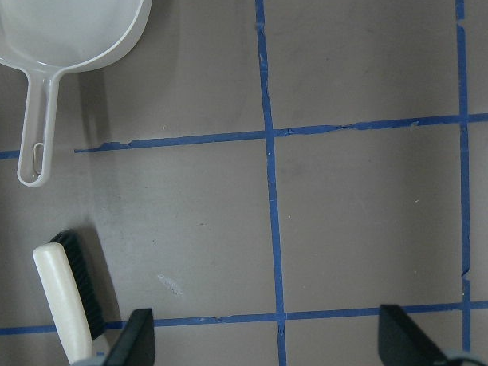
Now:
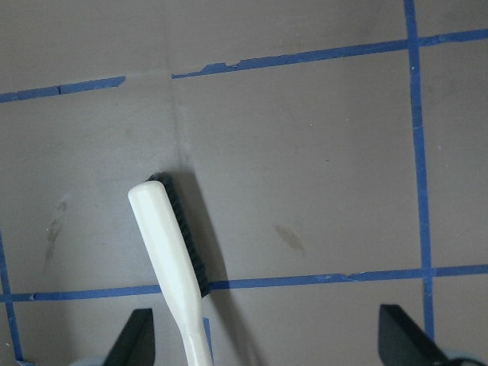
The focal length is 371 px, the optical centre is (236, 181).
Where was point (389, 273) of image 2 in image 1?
[252, 316]
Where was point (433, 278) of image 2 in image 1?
[285, 321]
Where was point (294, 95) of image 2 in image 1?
[175, 170]
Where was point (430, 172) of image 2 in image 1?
[283, 236]
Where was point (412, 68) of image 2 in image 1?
[268, 153]
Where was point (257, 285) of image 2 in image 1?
hidden
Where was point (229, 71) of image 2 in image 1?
[122, 148]
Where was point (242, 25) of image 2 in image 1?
[132, 112]
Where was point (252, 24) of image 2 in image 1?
[141, 111]
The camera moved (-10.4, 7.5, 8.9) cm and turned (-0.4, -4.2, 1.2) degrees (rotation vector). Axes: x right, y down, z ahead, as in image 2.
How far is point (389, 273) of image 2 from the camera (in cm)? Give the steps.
In image 1: (252, 316)
Lens distortion: small
With the camera's turn undone = (252, 316) rotated by (0.4, 4.2, -1.2) degrees = (282, 313)
Parallax in x = 282 - 389 = -107 px
Pixels from centre = 282 - 236 = 46 px
Depth = (focal length * move right - pixels from centre * move ahead) / parallax = (371 * (-10.4) - 46 * 8.9) / (-107) = (-3858.4 - 409.4) / (-107) = -4267.8 / (-107) = 39.9 cm
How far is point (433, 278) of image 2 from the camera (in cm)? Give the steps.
In image 1: (285, 321)
Lens distortion: small
With the camera's turn undone = (285, 321) rotated by (0.4, 4.2, -1.2) degrees = (316, 318)
Parallax in x = 316 - 433 = -117 px
Pixels from centre = 316 - 236 = 80 px
Depth = (focal length * move right - pixels from centre * move ahead) / parallax = (371 * (-10.4) - 80 * 8.9) / (-117) = (-3858.4 - 712) / (-117) = -4570.4 / (-117) = 39.1 cm
